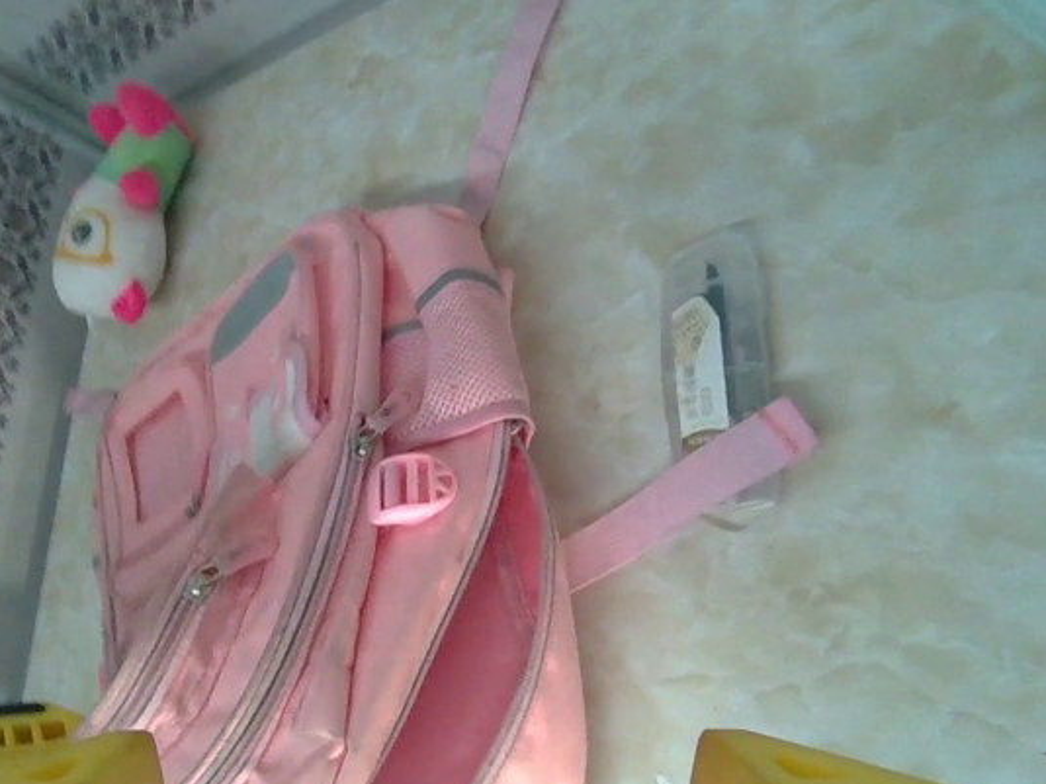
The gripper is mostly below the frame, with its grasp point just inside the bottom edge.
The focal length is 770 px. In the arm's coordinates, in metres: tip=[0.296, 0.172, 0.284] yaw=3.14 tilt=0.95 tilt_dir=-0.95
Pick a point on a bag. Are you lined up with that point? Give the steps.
Bag: pixel (286, 567)
Going straight down, the gripper lands at: (867, 713)
Gap right in the image ~ -0.183 m
Gap up in the image ~ 0.060 m
Image right, in the arm's axes = (cos(yaw), sin(yaw)) = (cos(3.14), sin(3.14)) = (-1.000, 0.002)
Image up, in the arm's axes = (-sin(yaw), cos(yaw)) = (-0.002, -1.000)
Move = gap right * image right + gap up * image up = -0.183 * (-1.000, 0.002) + 0.060 * (-0.002, -1.000) = (0.183, -0.060) m
New position = tip + move = (0.296, 0.172) + (0.183, -0.060) = (0.479, 0.112) m
Distance to move = sqrt(0.183**2 + (-0.060)**2) = 0.193 m
Lined up (within 0.02 m)? 0.193 >= 0.02, so no
